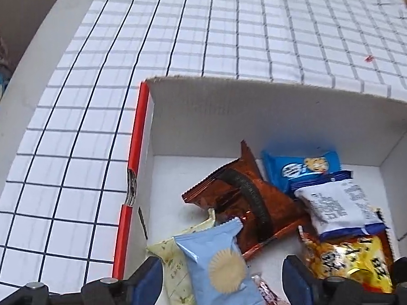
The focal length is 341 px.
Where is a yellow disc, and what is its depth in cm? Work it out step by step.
Location: (221, 275)
Edges: (216, 290), (237, 251)
Size in the image = √((237 - 216)² + (290 - 251)²) = 44 px
Real size ≈ 3.4 cm
Depth = focal length · real size / size in the image = 341 · 3.4 / 44 = 26.3 cm
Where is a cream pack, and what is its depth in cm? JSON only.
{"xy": [175, 280], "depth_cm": 26.9}
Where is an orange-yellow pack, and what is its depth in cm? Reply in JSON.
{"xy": [353, 257], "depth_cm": 25.5}
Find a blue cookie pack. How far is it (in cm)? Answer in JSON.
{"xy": [303, 166], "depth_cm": 32.9}
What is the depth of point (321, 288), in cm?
10.0
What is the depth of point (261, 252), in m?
0.316
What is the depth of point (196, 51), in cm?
46.6
